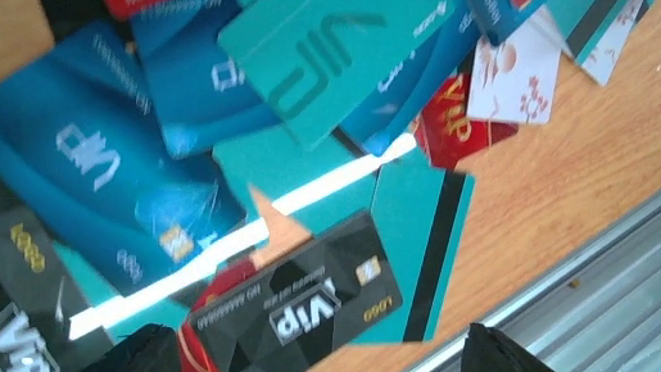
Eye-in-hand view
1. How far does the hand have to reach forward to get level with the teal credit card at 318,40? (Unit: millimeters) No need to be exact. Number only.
117
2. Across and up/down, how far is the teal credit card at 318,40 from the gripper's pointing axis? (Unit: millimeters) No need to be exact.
left by 2 and up by 36
